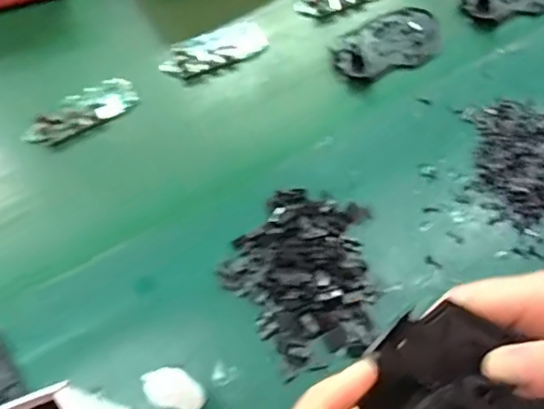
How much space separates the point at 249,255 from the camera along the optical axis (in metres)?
0.45

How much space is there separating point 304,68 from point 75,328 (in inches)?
11.53

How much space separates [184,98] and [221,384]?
274mm

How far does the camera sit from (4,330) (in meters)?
0.48

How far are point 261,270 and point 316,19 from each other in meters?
0.29

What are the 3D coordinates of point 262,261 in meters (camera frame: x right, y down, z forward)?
(-0.004, 0.043, 0.445)

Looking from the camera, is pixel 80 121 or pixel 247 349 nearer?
pixel 247 349

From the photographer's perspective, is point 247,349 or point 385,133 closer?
point 247,349

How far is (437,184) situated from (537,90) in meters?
0.14

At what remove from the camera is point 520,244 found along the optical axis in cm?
41.7

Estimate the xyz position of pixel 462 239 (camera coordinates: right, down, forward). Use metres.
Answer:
(0.151, 0.028, 0.431)

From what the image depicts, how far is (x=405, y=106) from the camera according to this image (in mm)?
497

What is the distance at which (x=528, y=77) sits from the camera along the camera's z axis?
48.5 centimetres

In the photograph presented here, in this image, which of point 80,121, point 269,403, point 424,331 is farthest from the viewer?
point 80,121

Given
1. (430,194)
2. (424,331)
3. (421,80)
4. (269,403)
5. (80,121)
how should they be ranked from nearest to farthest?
1. (424,331)
2. (269,403)
3. (430,194)
4. (421,80)
5. (80,121)

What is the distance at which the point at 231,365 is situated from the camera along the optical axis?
423 mm

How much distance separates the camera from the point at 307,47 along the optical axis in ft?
1.81

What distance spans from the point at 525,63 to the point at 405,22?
13.1 centimetres

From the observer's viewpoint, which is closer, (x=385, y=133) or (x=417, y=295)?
(x=417, y=295)

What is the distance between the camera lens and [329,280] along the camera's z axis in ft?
1.40

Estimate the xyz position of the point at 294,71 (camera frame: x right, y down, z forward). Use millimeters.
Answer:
(24, -128, 545)

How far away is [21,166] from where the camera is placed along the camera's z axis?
0.56 m

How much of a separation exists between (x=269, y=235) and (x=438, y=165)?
5.98 inches
